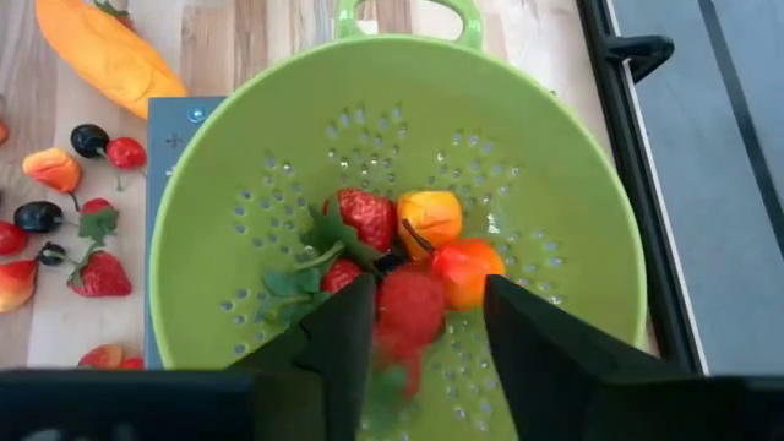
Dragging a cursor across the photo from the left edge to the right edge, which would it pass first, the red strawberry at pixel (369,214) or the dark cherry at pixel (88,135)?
the dark cherry
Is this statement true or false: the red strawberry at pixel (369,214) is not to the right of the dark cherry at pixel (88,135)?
false
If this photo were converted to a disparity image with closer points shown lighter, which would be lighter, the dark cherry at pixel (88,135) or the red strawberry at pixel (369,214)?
the red strawberry
